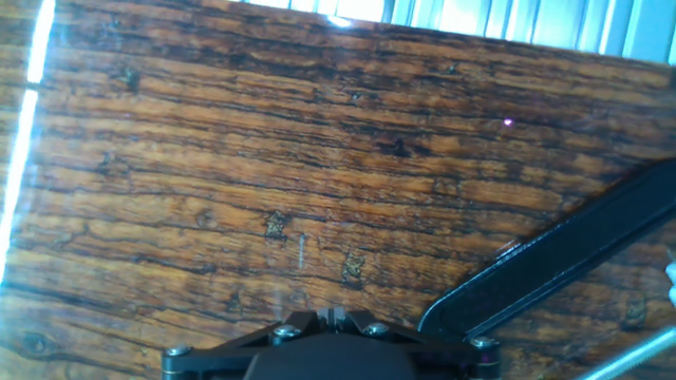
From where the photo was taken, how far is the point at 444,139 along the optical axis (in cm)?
40.5

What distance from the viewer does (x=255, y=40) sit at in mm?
403

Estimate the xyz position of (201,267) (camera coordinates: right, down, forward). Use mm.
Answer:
(-121, 71, 413)

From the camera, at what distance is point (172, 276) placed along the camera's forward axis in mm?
413

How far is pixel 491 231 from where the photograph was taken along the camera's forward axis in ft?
1.340

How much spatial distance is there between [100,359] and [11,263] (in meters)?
0.114

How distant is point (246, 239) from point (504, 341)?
239 mm

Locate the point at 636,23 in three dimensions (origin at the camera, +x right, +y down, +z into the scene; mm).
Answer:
(247, -135, 400)

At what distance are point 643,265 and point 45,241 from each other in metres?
0.513

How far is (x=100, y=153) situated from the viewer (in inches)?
16.09

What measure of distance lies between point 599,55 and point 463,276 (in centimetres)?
21.7

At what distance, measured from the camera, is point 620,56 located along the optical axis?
401 millimetres

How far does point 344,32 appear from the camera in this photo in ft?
1.319

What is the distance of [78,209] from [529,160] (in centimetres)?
38.7

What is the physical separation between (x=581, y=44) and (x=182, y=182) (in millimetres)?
356

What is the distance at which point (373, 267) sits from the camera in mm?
411

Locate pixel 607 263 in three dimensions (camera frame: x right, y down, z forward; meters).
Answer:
(0.227, 0.066, 0.409)

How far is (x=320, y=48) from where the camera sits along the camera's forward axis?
1.322 feet
